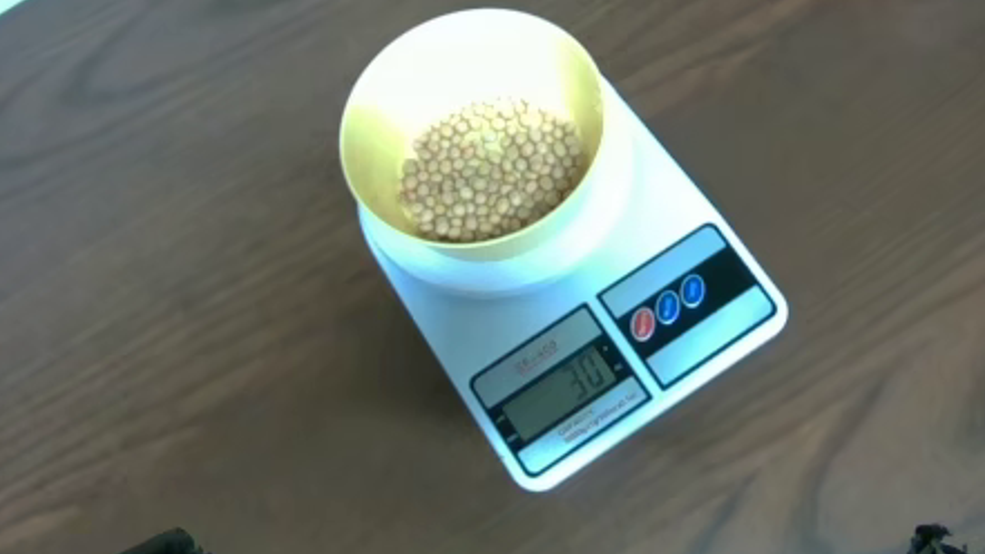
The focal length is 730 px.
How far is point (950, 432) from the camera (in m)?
0.329
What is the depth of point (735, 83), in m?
0.402
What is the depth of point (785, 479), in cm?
33.1
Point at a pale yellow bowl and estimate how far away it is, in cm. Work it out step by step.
Location: (479, 56)
Endpoints: (340, 135), (604, 135)
Span in the image = 604 - 340 = 264 px
Real span ≈ 11.8 cm
Distance = focal length · real span / span in the image = 730 · 11.8 / 264 = 32.6 cm
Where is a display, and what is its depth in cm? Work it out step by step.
Location: (579, 380)
Endpoints: (512, 424), (605, 362)
Span in the image = √((605 - 512)² + (424 - 362)²) = 112 px
Real span ≈ 5.2 cm
Distance = focal length · real span / span in the image = 730 · 5.2 / 112 = 33.9 cm
